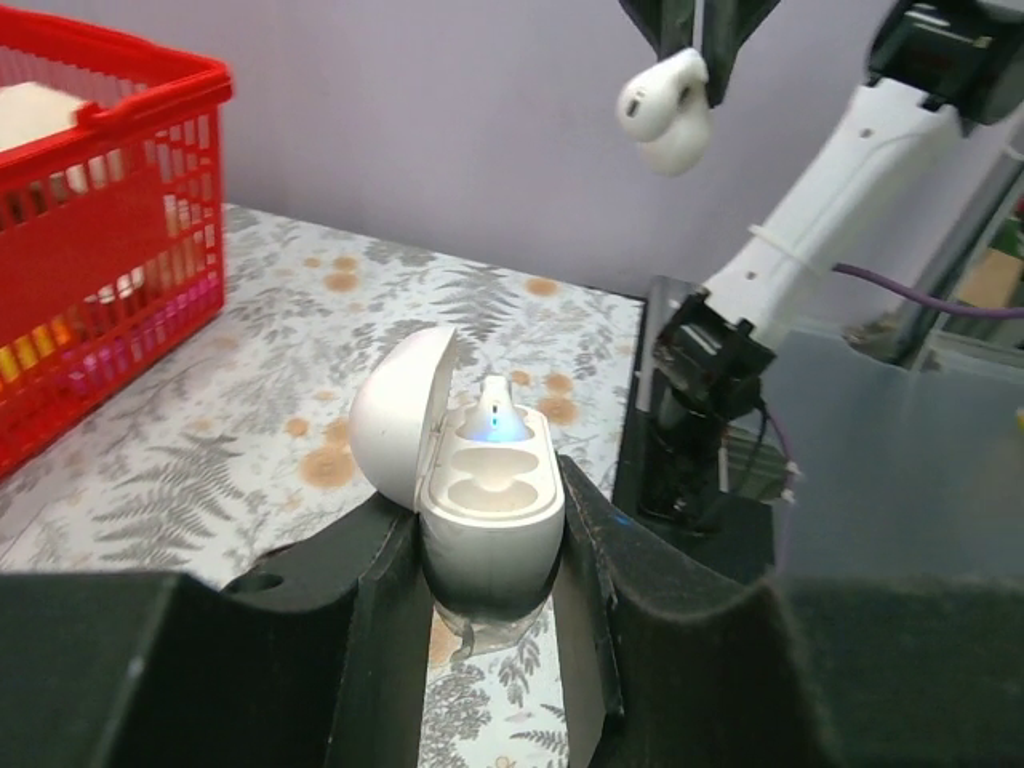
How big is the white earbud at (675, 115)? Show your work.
Real span ≈ 2.3 cm
Edges: (648, 69), (700, 158)
Span in the image = √((700 − 648)² + (158 − 69)²) = 103 px
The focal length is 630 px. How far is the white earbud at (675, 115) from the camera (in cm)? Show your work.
Distance from the camera = focal length × real span / span in the image = 630 × 2.3 / 103 = 14.1 cm
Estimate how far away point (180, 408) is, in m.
0.55
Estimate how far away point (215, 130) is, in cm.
53.1
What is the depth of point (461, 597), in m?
0.10
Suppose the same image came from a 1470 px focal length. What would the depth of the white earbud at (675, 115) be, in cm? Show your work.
Distance from the camera = focal length × real span / span in the image = 1470 × 2.3 / 103 = 32.8 cm
